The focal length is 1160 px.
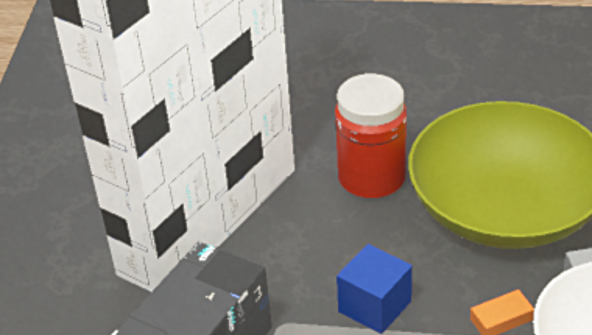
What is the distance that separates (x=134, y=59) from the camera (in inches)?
33.03

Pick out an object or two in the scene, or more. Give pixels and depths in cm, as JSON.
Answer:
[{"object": "block", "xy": [502, 313], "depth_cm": 93.1}]

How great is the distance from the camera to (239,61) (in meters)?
0.952

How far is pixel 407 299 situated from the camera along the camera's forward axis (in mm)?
958

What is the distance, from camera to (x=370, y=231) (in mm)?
1032

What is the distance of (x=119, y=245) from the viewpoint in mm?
976
